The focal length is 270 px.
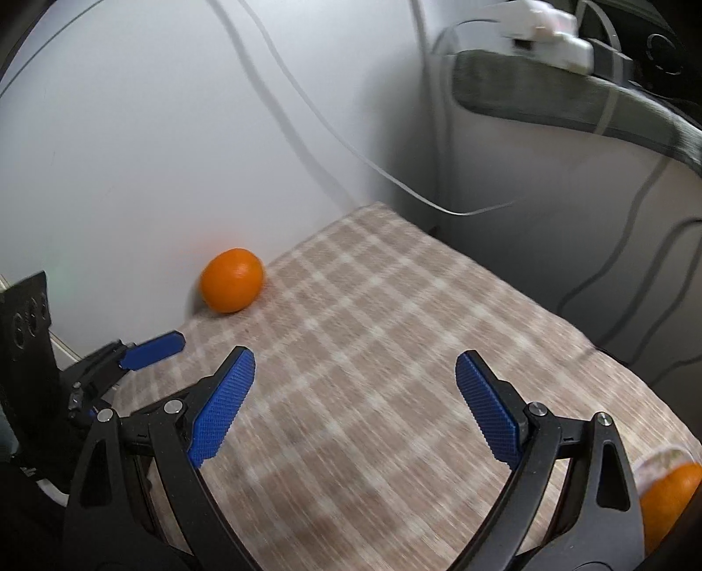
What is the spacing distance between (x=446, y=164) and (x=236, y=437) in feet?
1.461

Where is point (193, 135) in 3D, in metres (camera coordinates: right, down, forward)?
(-0.152, -0.135, 0.198)

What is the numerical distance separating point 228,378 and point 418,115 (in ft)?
1.292

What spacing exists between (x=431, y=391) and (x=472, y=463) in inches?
2.50

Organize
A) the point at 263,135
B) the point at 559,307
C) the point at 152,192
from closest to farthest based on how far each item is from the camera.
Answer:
the point at 152,192
the point at 263,135
the point at 559,307

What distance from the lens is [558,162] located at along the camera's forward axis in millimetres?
221

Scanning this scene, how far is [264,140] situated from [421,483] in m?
0.328

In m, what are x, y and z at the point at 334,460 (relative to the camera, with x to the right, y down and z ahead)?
(-0.013, 0.129, 0.159)

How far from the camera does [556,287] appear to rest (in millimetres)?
305

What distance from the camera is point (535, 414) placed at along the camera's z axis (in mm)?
63

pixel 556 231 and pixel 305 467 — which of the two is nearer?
pixel 305 467

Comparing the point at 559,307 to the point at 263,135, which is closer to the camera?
the point at 263,135

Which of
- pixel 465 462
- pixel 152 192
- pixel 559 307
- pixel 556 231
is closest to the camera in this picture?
pixel 465 462

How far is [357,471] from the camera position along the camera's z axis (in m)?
0.151

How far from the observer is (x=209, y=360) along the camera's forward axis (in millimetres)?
236

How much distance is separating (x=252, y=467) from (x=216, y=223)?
0.238 m

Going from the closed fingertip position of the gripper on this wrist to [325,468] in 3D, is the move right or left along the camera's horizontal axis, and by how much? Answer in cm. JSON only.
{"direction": "left", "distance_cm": 2.1}

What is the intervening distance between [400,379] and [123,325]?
0.319 meters

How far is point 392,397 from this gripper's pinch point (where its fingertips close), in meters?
0.081

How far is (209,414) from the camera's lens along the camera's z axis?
0.068 m

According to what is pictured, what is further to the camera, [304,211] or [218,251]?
[304,211]

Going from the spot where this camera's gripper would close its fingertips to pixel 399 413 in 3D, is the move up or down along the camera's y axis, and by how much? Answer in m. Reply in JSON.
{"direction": "down", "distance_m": 0.060}

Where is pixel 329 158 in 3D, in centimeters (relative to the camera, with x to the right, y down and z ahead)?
(-2.8, -14.3, 30.0)

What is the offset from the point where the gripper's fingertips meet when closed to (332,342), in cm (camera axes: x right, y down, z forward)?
(-1.9, 1.9, 9.9)

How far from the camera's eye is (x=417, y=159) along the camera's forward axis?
380 mm

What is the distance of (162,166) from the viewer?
19.4 centimetres

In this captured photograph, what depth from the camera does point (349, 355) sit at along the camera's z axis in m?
0.217
